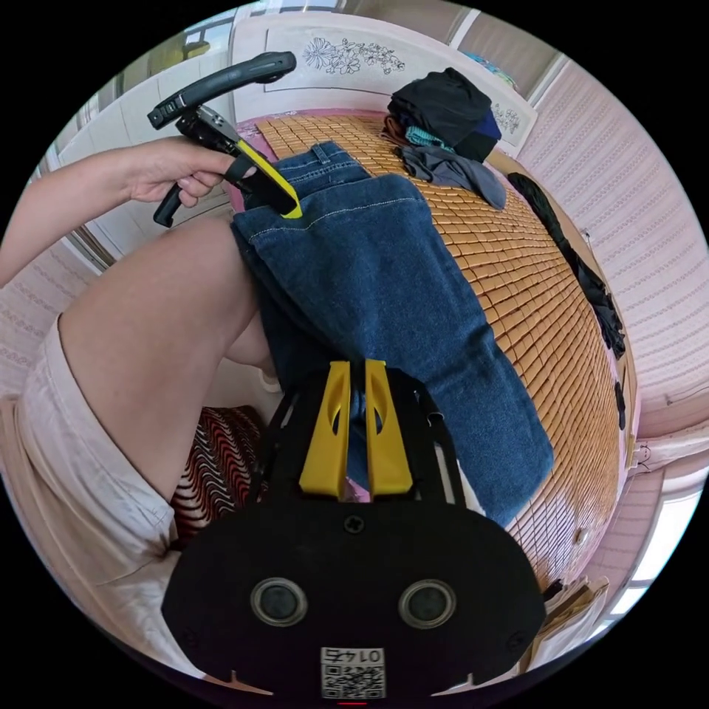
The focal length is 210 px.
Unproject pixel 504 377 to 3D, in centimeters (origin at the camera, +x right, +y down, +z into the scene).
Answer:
(21.0, 2.1, 24.6)

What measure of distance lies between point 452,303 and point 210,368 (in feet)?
1.134

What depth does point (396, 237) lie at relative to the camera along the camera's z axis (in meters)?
0.264

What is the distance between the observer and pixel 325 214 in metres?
0.253

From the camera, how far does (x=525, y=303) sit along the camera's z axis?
1.210 feet

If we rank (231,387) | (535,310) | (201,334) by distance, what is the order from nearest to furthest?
(201,334)
(535,310)
(231,387)

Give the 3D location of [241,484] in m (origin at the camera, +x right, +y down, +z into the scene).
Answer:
(-0.237, 0.252, 0.348)

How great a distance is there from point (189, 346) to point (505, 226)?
0.770 m

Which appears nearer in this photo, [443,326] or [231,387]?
[443,326]

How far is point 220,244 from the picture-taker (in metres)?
0.221

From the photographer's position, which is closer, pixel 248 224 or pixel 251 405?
pixel 248 224

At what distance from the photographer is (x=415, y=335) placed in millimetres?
243

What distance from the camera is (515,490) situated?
209 mm

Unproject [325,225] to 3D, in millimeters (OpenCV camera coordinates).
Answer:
(-42, -190, 251)

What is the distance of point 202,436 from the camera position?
30.5 cm

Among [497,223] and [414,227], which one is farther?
[497,223]

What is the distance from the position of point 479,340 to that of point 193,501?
469 millimetres

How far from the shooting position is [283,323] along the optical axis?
9.56 inches

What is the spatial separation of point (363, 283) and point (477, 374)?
0.612 feet

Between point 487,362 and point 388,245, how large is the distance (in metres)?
0.211

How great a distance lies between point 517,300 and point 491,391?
0.901ft

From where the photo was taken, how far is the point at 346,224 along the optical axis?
25.6 centimetres

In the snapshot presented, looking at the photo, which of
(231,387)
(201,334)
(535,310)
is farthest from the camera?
(231,387)
